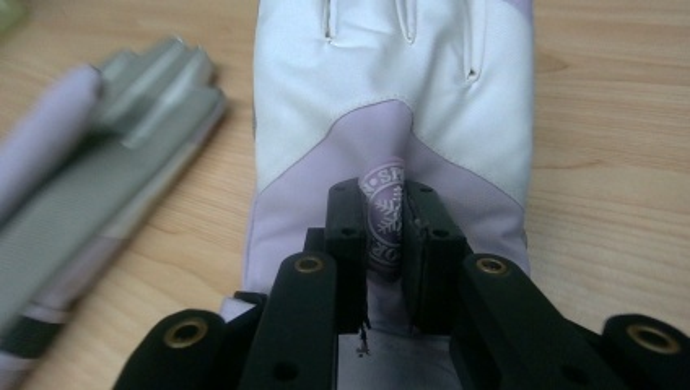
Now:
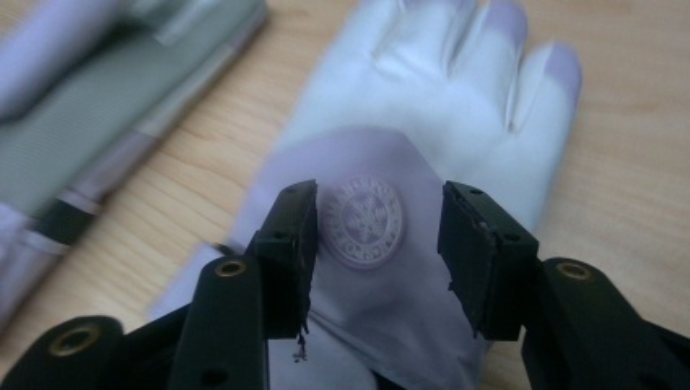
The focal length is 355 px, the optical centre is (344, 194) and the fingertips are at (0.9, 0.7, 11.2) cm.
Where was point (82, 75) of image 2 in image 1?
[52, 188]
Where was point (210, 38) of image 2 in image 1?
[173, 138]
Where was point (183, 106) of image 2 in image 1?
[149, 205]
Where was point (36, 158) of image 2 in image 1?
[3, 275]
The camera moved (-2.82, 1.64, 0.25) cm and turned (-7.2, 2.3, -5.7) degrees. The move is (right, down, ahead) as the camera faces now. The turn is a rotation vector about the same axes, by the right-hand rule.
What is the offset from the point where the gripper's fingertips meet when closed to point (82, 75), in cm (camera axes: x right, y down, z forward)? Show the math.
Match in image 1: (52, 188)
Lens distortion: small
Without the rotation = (52, 188) rotated by (7.2, -2.3, 5.7) degrees = (27, 111)
Shift in x = 27 − 82 = -55 px
Pixels from centre = 27 − 344 = -317 px
Depth = (focal length × move right − pixels from centre × move ahead) ÷ shift = (355 × (-2.82) − (-317) × 0.25) ÷ (-55) = (-1001.1 − (-79.25)) ÷ (-55) = -921.85 ÷ (-55) = 16.8 cm
Right of the camera ≈ -12.6 cm
Down from the camera ≈ -5.7 cm
From the fingertips = (right, down, depth) − fingertips = (-12.6, -5.7, 16.8) − (0.9, 0.7, 11.2) = (-13.5, -6.4, 5.6) cm
Between the fingers? no
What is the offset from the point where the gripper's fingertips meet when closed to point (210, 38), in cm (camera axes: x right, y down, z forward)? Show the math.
Match in image 1: (173, 138)
Lens distortion: small
Without the rotation = (173, 138) rotated by (7.2, -2.3, 5.7) degrees = (158, 71)
Shift in x = 158 − 210 = -52 px
Pixels from centre = 158 − 344 = -186 px
Depth = (focal length × move right − pixels from centre × move ahead) ÷ shift = (355 × (-2.82) − (-186) × 0.25) ÷ (-52) = (-1001.1 − (-46.5)) ÷ (-52) = -954.6 ÷ (-52) = 18.4 cm
Right of the camera = (x − centre x) × depth ÷ focal length = (210 − 344) × 18.4 ÷ 355 = -6.9 cm
Down from the camera = (y − centre y) × depth ÷ focal length = (38 − 194) × 18.4 ÷ 355 = -8.1 cm
From the fingertips = (right, down, depth) − fingertips = (-6.9, -8.1, 18.4) − (0.9, 0.7, 11.2) = (-7.8, -8.8, 7.2) cm
Between the fingers? no
